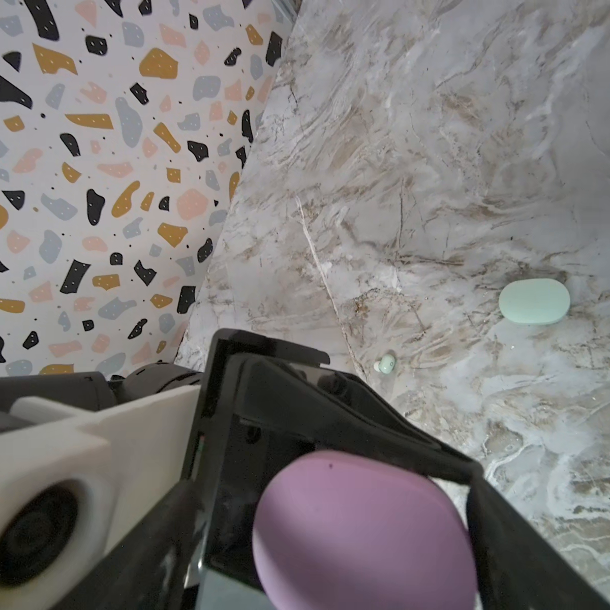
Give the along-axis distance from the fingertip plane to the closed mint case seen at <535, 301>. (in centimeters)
About 22.7 cm along the axis.

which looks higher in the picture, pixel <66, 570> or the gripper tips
In the picture, the gripper tips appear higher than pixel <66, 570>.

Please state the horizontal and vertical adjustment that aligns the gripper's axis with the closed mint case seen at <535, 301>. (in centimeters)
To line the gripper up with the closed mint case seen at <535, 301> in its own frame, it should move 19.8 cm right and 5.8 cm down.

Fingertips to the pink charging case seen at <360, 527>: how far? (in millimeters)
The fingertips are 11 mm from the pink charging case seen at <360, 527>.

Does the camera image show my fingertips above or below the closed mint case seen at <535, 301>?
The fingertips appear below the closed mint case seen at <535, 301> in the camera image.

